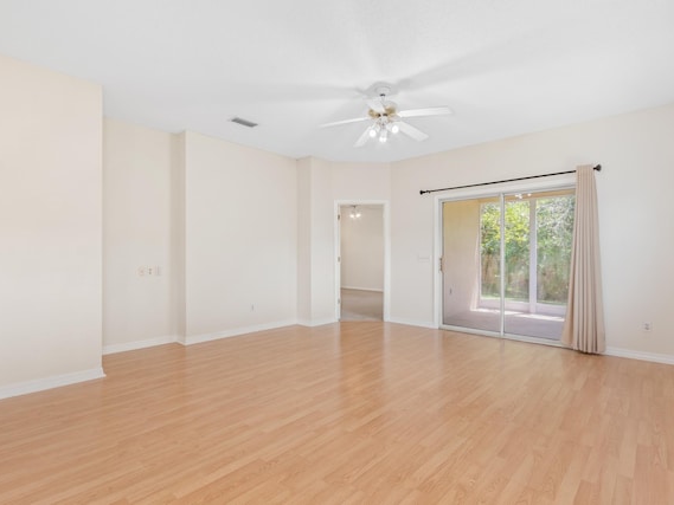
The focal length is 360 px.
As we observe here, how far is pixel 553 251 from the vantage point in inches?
196

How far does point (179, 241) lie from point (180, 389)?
7.78ft

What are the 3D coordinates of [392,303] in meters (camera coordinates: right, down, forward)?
(0.99, 0.91, 6.52)

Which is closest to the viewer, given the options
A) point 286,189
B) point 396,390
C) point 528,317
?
point 396,390

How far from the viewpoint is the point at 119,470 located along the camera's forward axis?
2089 mm

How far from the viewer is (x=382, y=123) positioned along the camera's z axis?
384 cm

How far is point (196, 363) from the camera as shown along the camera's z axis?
13.4ft

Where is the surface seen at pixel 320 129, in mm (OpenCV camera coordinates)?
(-221, -1624, 4807)

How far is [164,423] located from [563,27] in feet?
13.4

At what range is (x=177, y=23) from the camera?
2606mm

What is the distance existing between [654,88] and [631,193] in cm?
116

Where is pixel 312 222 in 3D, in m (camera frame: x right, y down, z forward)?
(-0.43, -0.50, 6.22)

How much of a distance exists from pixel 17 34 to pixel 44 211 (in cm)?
141

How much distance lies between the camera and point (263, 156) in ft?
19.4

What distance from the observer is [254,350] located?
4.64m

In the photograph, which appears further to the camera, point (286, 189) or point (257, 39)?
point (286, 189)

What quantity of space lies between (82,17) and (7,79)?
1.20 meters

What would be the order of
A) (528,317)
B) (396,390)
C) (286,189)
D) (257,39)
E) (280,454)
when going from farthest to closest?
(286,189) → (528,317) → (396,390) → (257,39) → (280,454)

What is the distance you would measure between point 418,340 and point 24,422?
4.29 meters

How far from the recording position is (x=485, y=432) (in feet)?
8.39

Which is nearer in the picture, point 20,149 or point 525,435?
point 525,435

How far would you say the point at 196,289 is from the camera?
5.05m

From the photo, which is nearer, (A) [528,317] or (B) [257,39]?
(B) [257,39]
